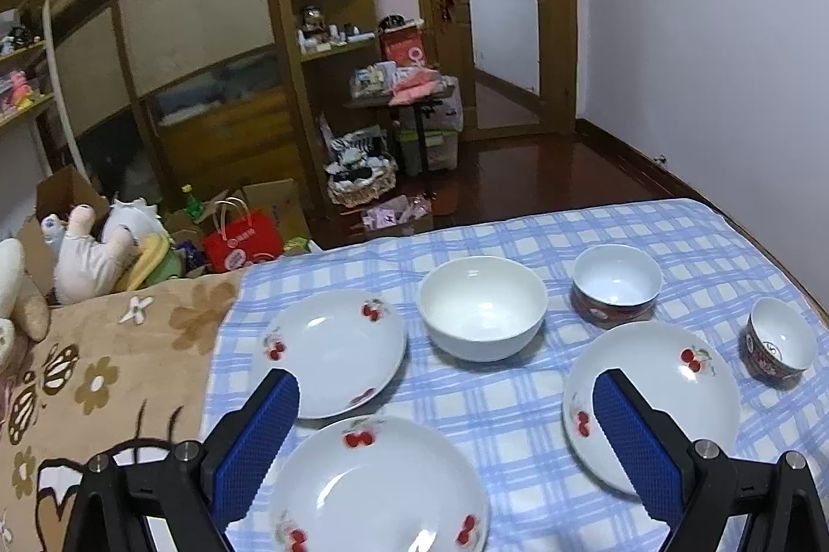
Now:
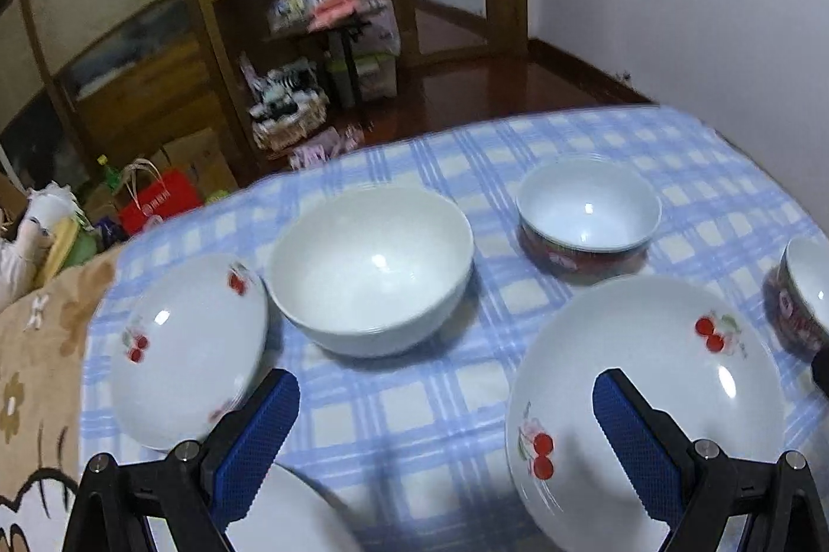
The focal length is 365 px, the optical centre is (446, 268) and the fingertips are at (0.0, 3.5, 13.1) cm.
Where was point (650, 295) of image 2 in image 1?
[651, 333]
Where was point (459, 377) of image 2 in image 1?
[534, 378]
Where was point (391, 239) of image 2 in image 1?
[490, 291]
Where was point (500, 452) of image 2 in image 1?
[558, 422]
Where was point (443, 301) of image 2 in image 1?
[526, 332]
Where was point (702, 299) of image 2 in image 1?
[687, 338]
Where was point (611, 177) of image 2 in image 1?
[633, 259]
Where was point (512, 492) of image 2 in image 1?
[565, 445]
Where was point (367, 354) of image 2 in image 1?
[479, 359]
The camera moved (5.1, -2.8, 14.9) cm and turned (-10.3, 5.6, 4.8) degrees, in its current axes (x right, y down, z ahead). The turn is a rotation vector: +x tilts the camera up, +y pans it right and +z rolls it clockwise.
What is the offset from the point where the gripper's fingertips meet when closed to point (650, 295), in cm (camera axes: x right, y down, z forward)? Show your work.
In image 1: (651, 333)
Lens distortion: too large to triangulate
Depth by eye ≈ 21.4 cm
Right of the camera ≈ 13.5 cm
Down from the camera ≈ 1.8 cm
Offset = (right, down, depth) − fingertips = (13.5, 1.8, 21.4) − (0.0, 3.5, 13.1) = (13.5, -1.7, 8.3) cm
If I closed now, would that point be between the fingertips? no
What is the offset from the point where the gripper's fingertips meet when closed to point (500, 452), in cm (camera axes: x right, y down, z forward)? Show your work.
In image 1: (558, 422)
Lens distortion: large, but it has little effect on this depth
Without the rotation = (558, 422) rotated by (10.3, -5.6, -4.8) degrees = (524, 339)
Shift in y = 339 − 452 = -113 px
Pixels from centre = 339 − 268 = 71 px
Depth = (focal length × move down − pixels from centre × move ahead) ÷ shift = (365 × (-2.8) − 71 × 14.9) ÷ (-113) = (-1022 − 1057.9) ÷ (-113) = -2079.9 ÷ (-113) = 18.4 cm
Right of the camera ≈ 3.0 cm
Down from the camera ≈ 10.3 cm
Offset = (right, down, depth) − fingertips = (3.0, 10.3, 18.4) − (0.0, 3.5, 13.1) = (3.0, 6.8, 5.3) cm
If I closed now, would that point be between the fingertips? no
